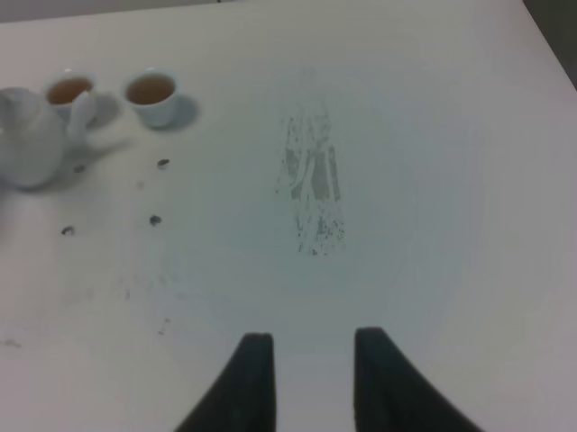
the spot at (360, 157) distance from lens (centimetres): 49
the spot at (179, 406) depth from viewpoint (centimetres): 36
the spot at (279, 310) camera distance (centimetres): 40
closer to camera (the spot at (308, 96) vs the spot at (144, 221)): spot at (144, 221)
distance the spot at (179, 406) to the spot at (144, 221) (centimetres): 16
